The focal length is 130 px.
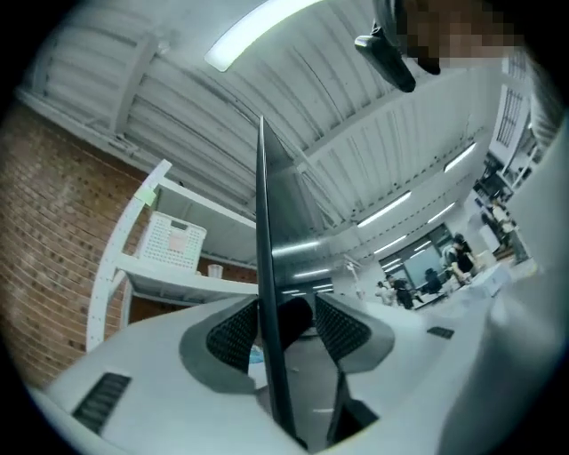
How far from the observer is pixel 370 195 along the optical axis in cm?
231.0

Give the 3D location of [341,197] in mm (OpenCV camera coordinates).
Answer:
(1018, -536, 2278)

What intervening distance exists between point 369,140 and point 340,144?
17.35 inches

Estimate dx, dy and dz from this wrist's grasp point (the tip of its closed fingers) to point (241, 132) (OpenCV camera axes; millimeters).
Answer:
(-496, -1113, 1170)

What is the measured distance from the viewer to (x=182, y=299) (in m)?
0.731

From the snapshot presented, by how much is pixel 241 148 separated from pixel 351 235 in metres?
3.355

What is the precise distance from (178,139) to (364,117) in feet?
6.874

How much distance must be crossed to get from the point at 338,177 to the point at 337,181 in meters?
0.083

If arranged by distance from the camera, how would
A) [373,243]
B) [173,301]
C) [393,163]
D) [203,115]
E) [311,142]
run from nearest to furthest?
[173,301], [203,115], [311,142], [393,163], [373,243]

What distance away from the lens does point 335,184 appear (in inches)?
79.87

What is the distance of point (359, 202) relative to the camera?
7.941ft

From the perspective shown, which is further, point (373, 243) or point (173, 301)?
point (373, 243)

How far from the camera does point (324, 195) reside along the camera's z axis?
218.9 cm

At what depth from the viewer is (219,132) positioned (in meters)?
1.234

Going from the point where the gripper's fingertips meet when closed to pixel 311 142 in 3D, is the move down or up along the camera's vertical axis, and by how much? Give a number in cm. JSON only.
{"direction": "up", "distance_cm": 109.1}

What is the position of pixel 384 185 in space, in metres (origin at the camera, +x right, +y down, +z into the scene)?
(1.869, -0.796, 2.132)

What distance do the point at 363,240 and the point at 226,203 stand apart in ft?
12.934

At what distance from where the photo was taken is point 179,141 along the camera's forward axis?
1.177 m

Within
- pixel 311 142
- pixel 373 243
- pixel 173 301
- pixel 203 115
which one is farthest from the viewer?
pixel 373 243

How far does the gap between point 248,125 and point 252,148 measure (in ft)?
0.902

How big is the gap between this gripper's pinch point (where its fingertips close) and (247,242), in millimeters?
1020

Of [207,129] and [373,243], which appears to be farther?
[373,243]

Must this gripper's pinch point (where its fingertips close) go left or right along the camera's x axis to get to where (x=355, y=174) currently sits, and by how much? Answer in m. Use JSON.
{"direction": "right", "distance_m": 1.099}

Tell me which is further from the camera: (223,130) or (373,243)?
(373,243)

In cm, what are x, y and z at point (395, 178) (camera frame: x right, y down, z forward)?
(205.2, -92.2, 201.1)

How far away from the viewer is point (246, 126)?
1.235 metres

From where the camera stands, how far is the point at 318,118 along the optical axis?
1235 mm
